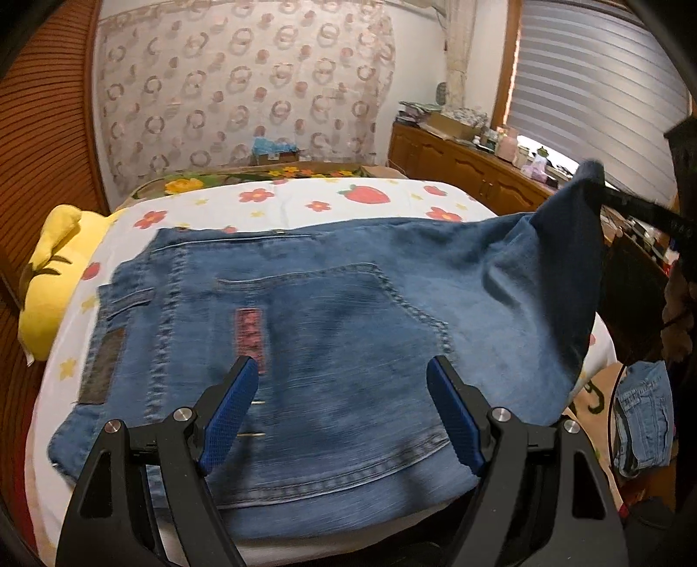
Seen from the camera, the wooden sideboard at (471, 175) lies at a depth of 141.3 cm.
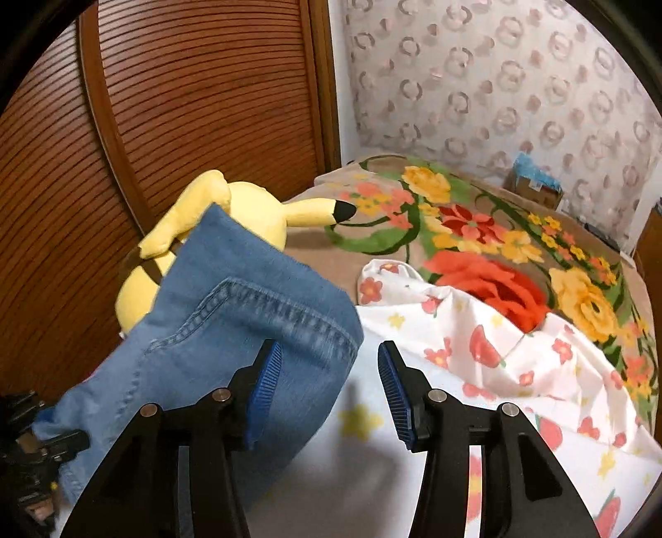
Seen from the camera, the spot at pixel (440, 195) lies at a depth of 77.7 cm.
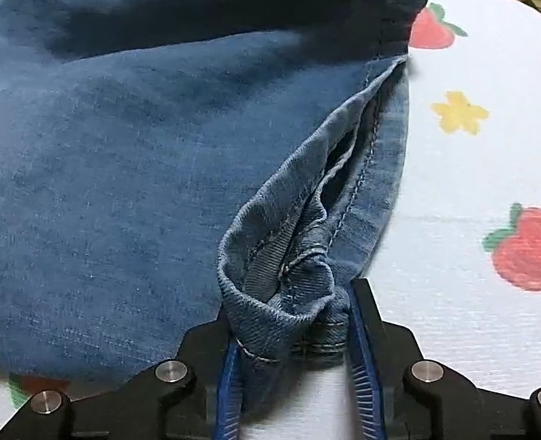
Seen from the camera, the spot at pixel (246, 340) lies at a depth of 9.7 cm.
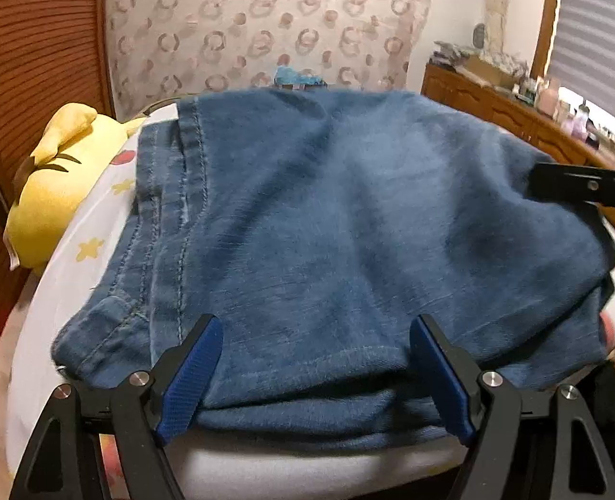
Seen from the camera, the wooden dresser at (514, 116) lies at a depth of 121.2 cm.
